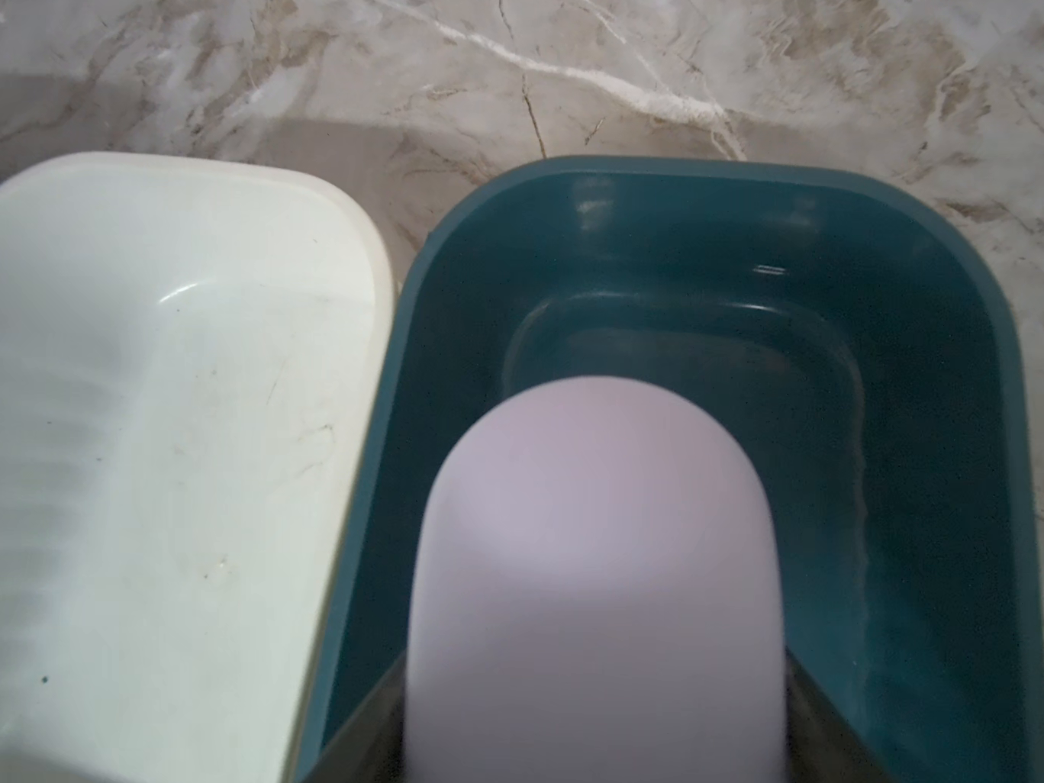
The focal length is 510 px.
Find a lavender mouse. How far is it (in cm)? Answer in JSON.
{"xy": [589, 552], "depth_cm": 7.1}
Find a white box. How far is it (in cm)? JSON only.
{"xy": [114, 394], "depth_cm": 21.2}
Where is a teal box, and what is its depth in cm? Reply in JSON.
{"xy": [667, 179], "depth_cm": 15.0}
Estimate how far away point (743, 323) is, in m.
0.19
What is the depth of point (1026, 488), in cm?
11.9
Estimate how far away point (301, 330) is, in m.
0.22
